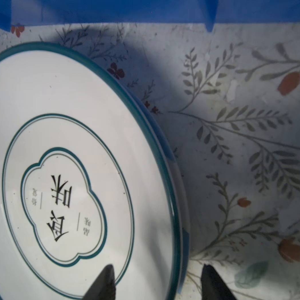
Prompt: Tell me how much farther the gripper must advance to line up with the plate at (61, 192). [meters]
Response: Approx. 0.058 meters.

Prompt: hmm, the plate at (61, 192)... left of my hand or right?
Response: I'm going with left.

